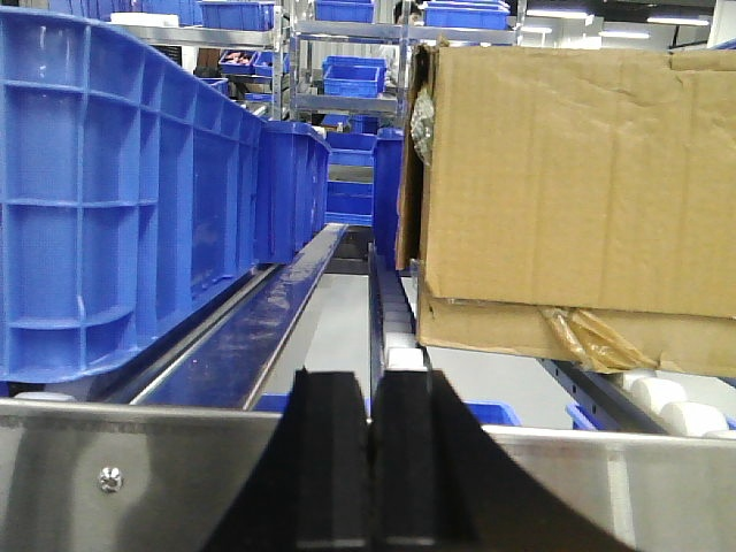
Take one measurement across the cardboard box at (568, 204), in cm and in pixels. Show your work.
Real size ≈ 19.0 cm
Endpoints: (566, 359), (570, 51)
Size in the image = √((570 - 566)² + (359 - 51)²) = 308 px
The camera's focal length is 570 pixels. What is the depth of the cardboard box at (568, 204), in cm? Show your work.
Depth = focal length · real size / size in the image = 570 · 19.0 / 308 = 35.2 cm
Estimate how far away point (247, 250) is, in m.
0.602
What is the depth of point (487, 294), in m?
0.362
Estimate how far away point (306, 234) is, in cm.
78.9
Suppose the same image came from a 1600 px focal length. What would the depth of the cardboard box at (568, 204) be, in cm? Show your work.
Depth = focal length · real size / size in the image = 1600 · 19.0 / 308 = 98.7 cm
